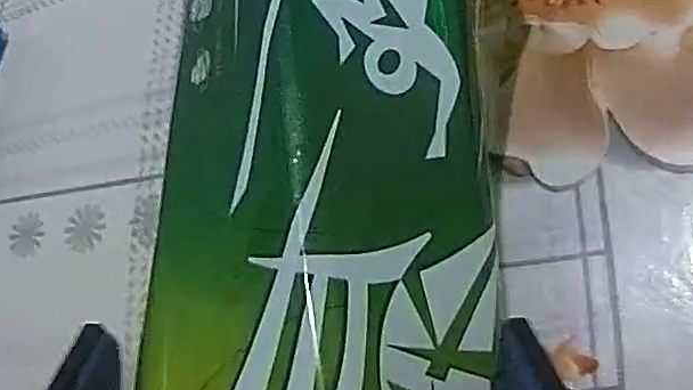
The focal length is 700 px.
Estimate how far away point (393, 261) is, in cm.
9.9
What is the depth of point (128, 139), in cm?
19.8
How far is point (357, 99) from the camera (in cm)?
10.6
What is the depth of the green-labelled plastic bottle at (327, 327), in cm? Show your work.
Physical span ≈ 5.4 cm
Opposite edges: (145, 319), (501, 335)
Apparent span = √((501 - 145)² + (335 - 319)²) = 356 px
Depth = focal length × physical span / apparent span = 700 × 5.4 / 356 = 10.6 cm
